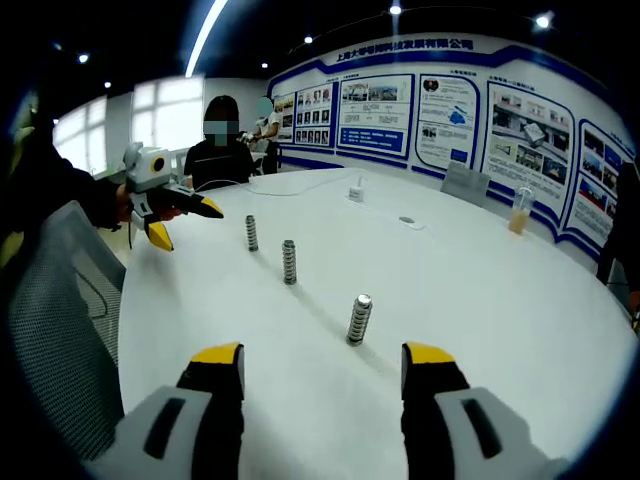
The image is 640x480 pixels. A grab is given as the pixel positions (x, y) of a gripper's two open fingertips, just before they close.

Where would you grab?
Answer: [[332, 308], [387, 337]]

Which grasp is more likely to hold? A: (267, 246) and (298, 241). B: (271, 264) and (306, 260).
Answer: B

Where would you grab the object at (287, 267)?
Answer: [[270, 267], [307, 261]]

